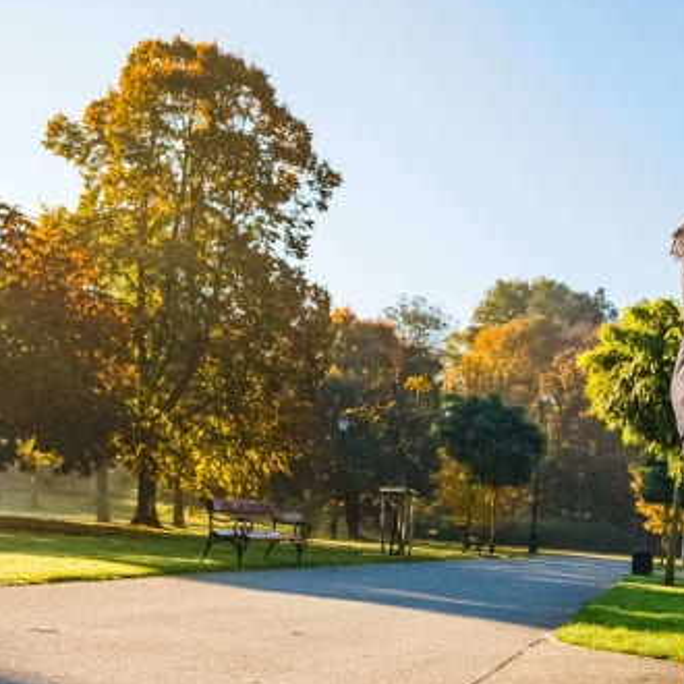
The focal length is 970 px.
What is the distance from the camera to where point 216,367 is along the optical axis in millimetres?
27868

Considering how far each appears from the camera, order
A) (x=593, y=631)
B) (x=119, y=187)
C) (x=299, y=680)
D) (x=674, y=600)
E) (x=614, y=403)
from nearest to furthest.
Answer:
(x=299, y=680), (x=593, y=631), (x=674, y=600), (x=614, y=403), (x=119, y=187)

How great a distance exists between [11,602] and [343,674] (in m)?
3.77

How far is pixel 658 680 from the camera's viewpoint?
5775 mm

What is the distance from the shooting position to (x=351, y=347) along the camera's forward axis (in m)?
52.2

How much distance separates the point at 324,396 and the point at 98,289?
1961 cm

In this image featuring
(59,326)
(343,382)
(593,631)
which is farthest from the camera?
(343,382)

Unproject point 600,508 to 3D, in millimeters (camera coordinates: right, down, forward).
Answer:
(16382, 10624, 61208)

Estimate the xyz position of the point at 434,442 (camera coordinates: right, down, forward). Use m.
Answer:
(4.62, 5.07, 48.51)

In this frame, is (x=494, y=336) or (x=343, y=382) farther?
(x=494, y=336)

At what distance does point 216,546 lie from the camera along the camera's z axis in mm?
22069

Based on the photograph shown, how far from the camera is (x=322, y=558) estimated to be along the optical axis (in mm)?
20389

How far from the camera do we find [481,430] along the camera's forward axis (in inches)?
1726

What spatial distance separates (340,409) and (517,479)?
8987 mm

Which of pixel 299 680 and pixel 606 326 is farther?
pixel 606 326

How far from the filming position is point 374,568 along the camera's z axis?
18.2 metres

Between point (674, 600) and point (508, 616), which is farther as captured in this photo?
point (674, 600)

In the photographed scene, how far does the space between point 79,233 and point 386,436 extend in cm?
2303

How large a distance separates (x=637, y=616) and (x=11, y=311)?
18.0 metres

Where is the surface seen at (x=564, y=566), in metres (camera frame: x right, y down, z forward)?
(6.45, 6.52, 27.74)

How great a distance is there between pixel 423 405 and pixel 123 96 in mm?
26653

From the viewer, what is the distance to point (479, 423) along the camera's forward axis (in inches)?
1731

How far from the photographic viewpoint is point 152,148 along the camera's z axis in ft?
94.1
